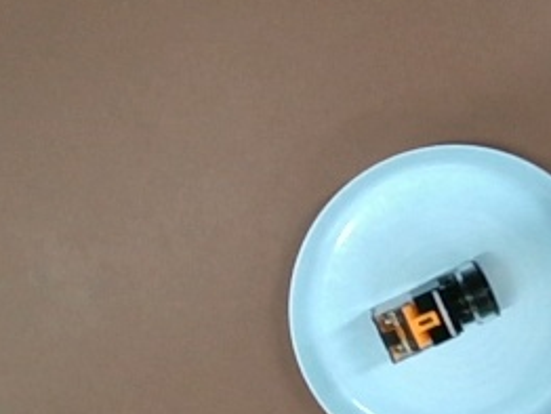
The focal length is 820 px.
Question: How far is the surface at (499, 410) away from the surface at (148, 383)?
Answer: Around 20.5 cm

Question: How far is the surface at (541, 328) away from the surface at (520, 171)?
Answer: Around 9.3 cm

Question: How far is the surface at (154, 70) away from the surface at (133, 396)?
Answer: Around 18.8 cm

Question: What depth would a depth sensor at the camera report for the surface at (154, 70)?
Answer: Around 48.4 cm

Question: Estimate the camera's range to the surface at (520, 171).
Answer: Around 44.4 cm

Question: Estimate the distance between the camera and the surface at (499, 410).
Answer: Around 45.8 cm

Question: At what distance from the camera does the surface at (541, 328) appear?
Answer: Around 45.2 cm

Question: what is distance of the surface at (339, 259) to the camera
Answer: Around 46.7 cm

